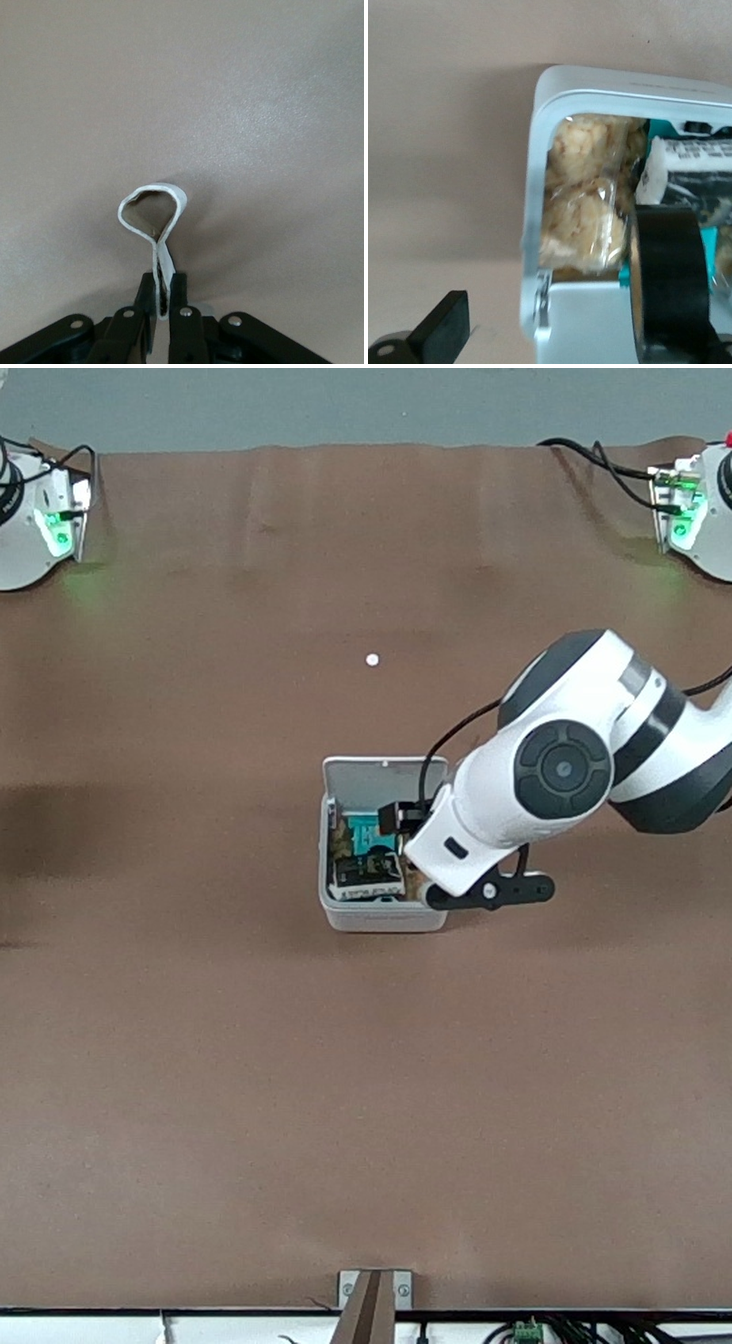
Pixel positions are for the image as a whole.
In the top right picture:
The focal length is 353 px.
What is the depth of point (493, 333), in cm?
35.4
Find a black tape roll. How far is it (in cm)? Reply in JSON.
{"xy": [668, 281], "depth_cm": 11.2}
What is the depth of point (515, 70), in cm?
24.7
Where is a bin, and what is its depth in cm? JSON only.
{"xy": [539, 141], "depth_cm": 14.7}
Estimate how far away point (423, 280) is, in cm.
31.3
